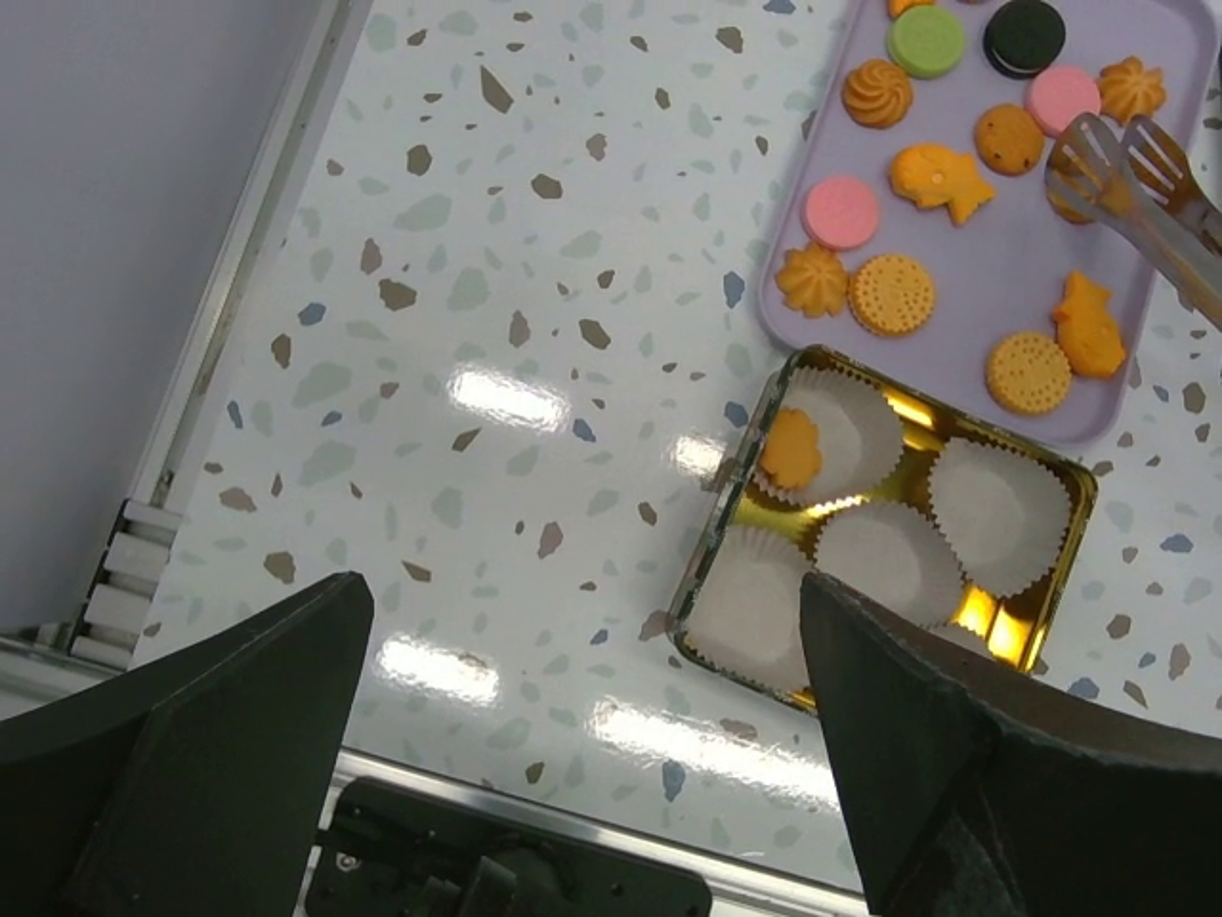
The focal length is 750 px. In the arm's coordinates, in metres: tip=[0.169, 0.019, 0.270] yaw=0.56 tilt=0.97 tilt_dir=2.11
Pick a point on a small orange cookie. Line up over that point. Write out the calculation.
Small orange cookie: pixel (1028, 377)
Going straight down, the gripper lands at: (585, 570)
Offset right in the image ~ 0.251 m
Offset up in the image ~ 0.108 m
Image right, in the arm's axes = (cos(yaw), sin(yaw)) = (cos(0.56), sin(0.56)) = (0.847, 0.531)
Image up, in the arm's axes = (-sin(yaw), cos(yaw)) = (-0.531, 0.847)
Move = offset right * image right + offset up * image up = 0.251 * (0.847, 0.531) + 0.108 * (-0.531, 0.847) = (0.155, 0.225) m
New position = tip + move = (0.169, 0.019) + (0.155, 0.225) = (0.324, 0.244) m
Distance to move = sqrt(0.155**2 + 0.225**2) = 0.273 m
Lined up already (within 0.02 m)? 0.273 >= 0.02, so no
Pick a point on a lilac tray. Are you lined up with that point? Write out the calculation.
Lilac tray: pixel (999, 268)
Going straight down, the gripper lands at: (585, 570)
Offset right in the image ~ 0.244 m
Offset up in the image ~ 0.176 m
Image right, in the arm's axes = (cos(yaw), sin(yaw)) = (cos(0.56), sin(0.56)) = (0.847, 0.531)
Image up, in the arm's axes = (-sin(yaw), cos(yaw)) = (-0.531, 0.847)
Move = offset right * image right + offset up * image up = 0.244 * (0.847, 0.531) + 0.176 * (-0.531, 0.847) = (0.113, 0.279) m
New position = tip + move = (0.169, 0.019) + (0.113, 0.279) = (0.282, 0.298) m
Distance to move = sqrt(0.113**2 + 0.279**2) = 0.301 m
Lined up (within 0.02 m)? 0.301 >= 0.02, so no
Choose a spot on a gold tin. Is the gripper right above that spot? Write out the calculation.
Gold tin: pixel (1016, 625)
Going straight down, the gripper lands at: (585, 570)
Offset right in the image ~ 0.222 m
Offset up in the image ~ -0.028 m
Image right, in the arm's axes = (cos(yaw), sin(yaw)) = (cos(0.56), sin(0.56)) = (0.847, 0.531)
Image up, in the arm's axes = (-sin(yaw), cos(yaw)) = (-0.531, 0.847)
Move = offset right * image right + offset up * image up = 0.222 * (0.847, 0.531) + (-0.028) * (-0.531, 0.847) = (0.203, 0.094) m
New position = tip + move = (0.169, 0.019) + (0.203, 0.094) = (0.372, 0.113) m
Distance to move = sqrt(0.203**2 + 0.094**2) = 0.224 m
Lined up (within 0.02 m)? 0.224 >= 0.02, so no
